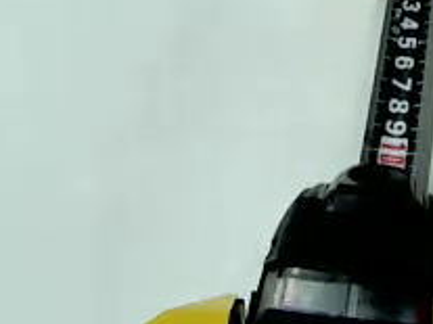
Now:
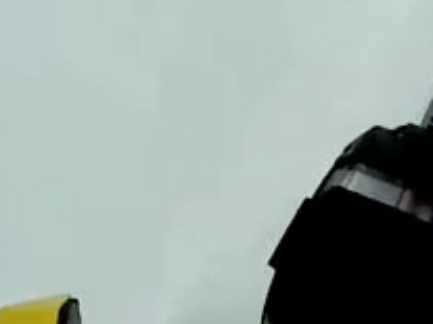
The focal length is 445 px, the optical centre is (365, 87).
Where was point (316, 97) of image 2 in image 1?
[251, 133]
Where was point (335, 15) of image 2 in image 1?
[250, 32]
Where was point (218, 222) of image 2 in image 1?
[189, 297]
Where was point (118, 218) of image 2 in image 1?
[95, 315]
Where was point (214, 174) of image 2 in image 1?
[170, 247]
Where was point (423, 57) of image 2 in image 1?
[355, 54]
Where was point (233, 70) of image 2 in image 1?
[159, 126]
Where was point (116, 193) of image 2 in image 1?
[85, 290]
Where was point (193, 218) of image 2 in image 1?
[164, 298]
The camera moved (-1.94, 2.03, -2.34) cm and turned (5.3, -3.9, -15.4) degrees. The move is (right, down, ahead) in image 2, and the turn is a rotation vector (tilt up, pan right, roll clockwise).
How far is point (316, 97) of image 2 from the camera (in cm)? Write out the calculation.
Same point in image 1: (251, 133)
Lens distortion: small
With the camera's turn undone = (251, 133) rotated by (-5.3, 3.9, 15.4) degrees = (268, 146)
Shift in y = 146 - 97 = 49 px
Pixels from centre = 146 - 87 = 59 px
Depth = (focal length * move down - pixels from centre * move ahead) / shift = (445 * 2.03 - 59 * (-2.34)) / 49 = (903.35 - (-138.06)) / 49 = 1041.41 / 49 = 21.3 cm
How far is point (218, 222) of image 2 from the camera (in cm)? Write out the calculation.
Same point in image 1: (189, 297)
Lens distortion: too large to triangulate
Depth ~ 17.5 cm
